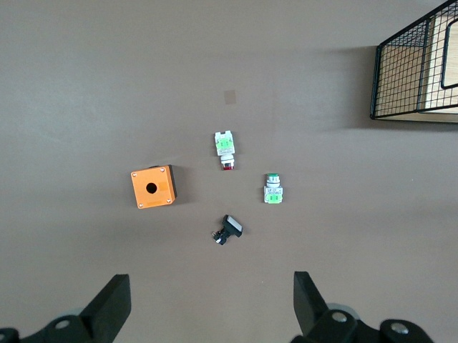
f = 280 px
> Before I do anything, I need to know how wide the orange box at (153, 182) is. Give it in centimetres.
~7.9 cm
> From this vantage point, how far off is the orange box at (153, 182), in centimetres?
~55.4 cm
